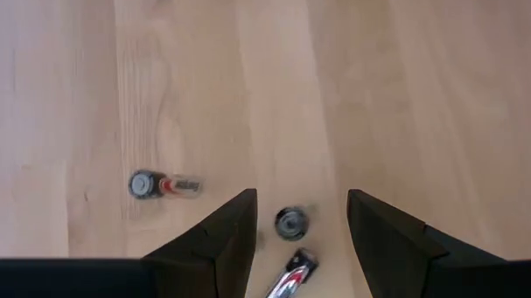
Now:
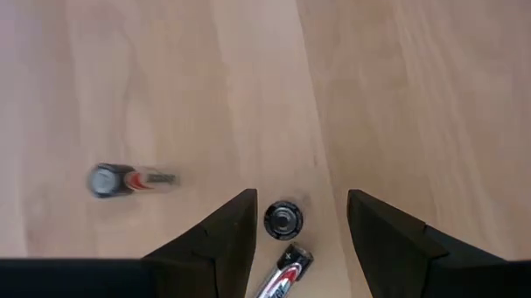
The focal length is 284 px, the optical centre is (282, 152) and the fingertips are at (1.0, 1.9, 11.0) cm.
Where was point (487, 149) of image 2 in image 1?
[483, 165]
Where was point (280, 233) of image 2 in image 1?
[287, 235]
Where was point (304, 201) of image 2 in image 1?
[311, 208]
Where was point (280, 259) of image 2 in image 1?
[288, 262]
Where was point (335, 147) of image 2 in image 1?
[341, 160]
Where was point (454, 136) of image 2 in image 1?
[452, 154]
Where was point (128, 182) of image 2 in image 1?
[160, 186]
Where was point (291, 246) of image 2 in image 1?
[299, 251]
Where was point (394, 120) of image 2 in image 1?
[396, 138]
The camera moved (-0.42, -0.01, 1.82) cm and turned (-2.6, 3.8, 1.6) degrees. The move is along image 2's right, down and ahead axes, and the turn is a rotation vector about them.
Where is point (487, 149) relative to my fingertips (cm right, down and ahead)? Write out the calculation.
In image 1: (483, 165)
Lens distortion: small
Corrected for the turn = (483, 165) rotated by (2.6, -3.8, -1.6) degrees = (456, 147)
Disparity in x = 456 − 487 = -31 px
Pixels from centre = 456 − 282 = 174 px
Depth = (focal length × move right − pixels from centre × move ahead) / disparity = (284 × (-0.42) − 174 × 1.82) / (-31) = (-119.28 − 316.68) / (-31) = -435.96 / (-31) = 14.1 cm
Right of the camera = (x − centre x) × depth / focal length = (487 − 282) × 14.1 / 284 = 10.2 cm
Down from the camera = (y − centre y) × depth / focal length = (149 − 152) × 14.1 / 284 = -0.1 cm
Offset = (right, down, depth) − fingertips = (10.2, -0.1, 14.1) − (1.0, 1.9, 11.0) = (9.2, -2.0, 3.1) cm
Is that point where the fingertips would close? no
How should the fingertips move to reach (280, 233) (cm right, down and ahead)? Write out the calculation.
In image 1: (287, 235)
Lens distortion: small
Corrected for the turn = (287, 235) rotated by (2.6, -3.8, -1.6) degrees = (270, 221)
Disparity in y = 221 − 233 = -12 px
Pixels from centre = 221 − 152 = 69 px
Depth = (focal length × move down − pixels from centre × move ahead) / disparity = (284 × (-0.01) − 69 × 1.82) / (-12) = (-2.84 − 125.58) / (-12) = -128.42 / (-12) = 10.7 cm
Right of the camera = (x − centre x) × depth / focal length = (280 − 282) × 10.7 / 284 = -0.1 cm
Down from the camera = (y − centre y) × depth / focal length = (233 − 152) × 10.7 / 284 = 3.1 cm
Offset = (right, down, depth) − fingertips = (-0.1, 3.1, 10.7) − (1.0, 1.9, 11.0) = (-1.1, 1.2, -0.3) cm
Is that point where the fingertips would close? maybe
